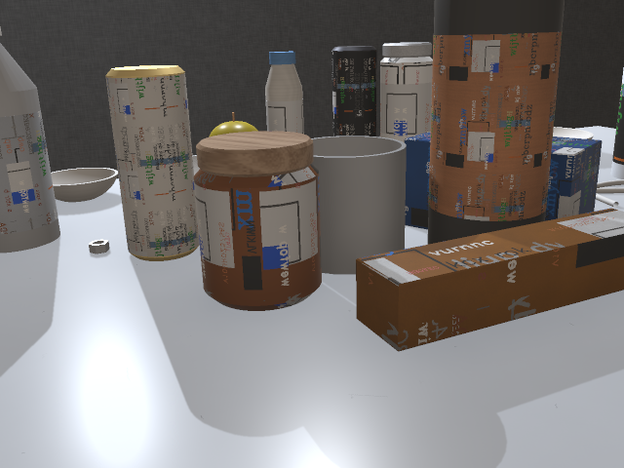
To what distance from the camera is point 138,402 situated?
0.923ft

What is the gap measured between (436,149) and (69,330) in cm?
24.5

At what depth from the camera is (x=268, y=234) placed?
1.143 feet

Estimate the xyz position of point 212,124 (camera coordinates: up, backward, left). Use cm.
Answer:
(58.1, -333.6, 52.9)

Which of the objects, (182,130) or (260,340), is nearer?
(260,340)

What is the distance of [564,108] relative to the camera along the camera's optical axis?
170.82 inches

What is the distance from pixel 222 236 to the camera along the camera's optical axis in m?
0.35

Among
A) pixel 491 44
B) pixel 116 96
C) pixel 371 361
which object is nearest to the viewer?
pixel 371 361

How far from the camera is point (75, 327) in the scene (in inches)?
14.00

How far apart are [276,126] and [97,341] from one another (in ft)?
1.42

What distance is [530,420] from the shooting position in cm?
26.0

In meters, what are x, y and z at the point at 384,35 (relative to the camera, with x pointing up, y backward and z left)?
(1.140, -3.617, -0.417)

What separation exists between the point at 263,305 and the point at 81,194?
322mm

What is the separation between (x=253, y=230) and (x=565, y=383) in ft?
0.57

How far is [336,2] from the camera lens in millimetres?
3442

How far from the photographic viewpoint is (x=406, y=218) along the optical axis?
1.687 ft

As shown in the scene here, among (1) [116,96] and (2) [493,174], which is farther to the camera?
(1) [116,96]
